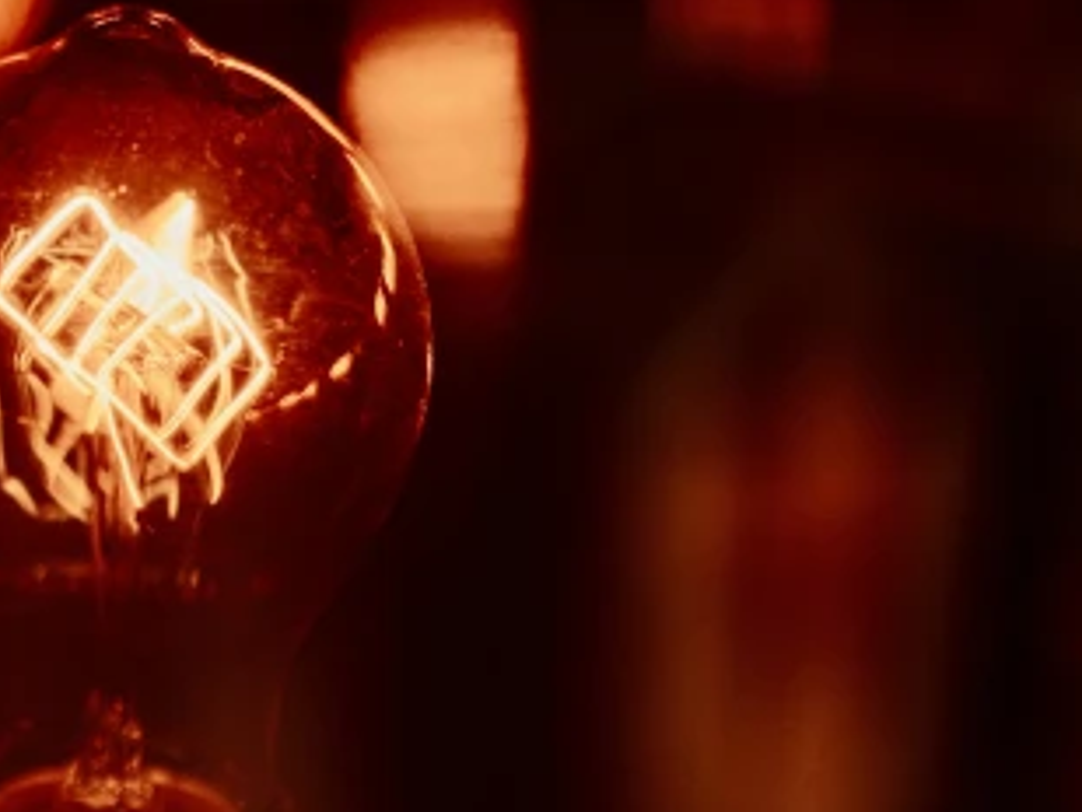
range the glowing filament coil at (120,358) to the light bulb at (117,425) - 0.8cm.
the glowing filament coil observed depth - 39.1cm.
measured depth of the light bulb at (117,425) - 39.7cm.
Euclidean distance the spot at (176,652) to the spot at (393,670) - 16.0cm.
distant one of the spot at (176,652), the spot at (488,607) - The spot at (488,607).
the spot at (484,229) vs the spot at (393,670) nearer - The spot at (484,229).
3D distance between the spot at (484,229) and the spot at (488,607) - 9.5cm.
